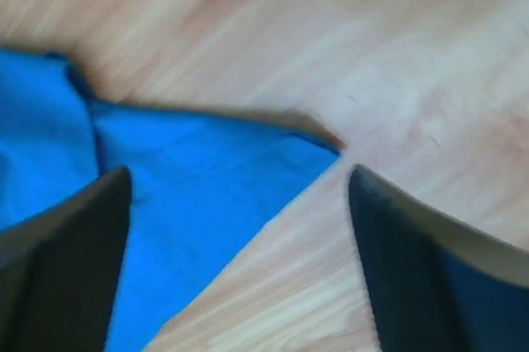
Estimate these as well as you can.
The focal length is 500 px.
Prompt: Need the left-right offset of the blue cloth at (14, 135) wrt the fingertips. Give it in cm. No need to be exact.
Response: 14 left

Prompt: How far must the jaws travel forward to reach the level of the blue cloth at (14, 135)? Give it in cm. No need to be exact.
Response: 10

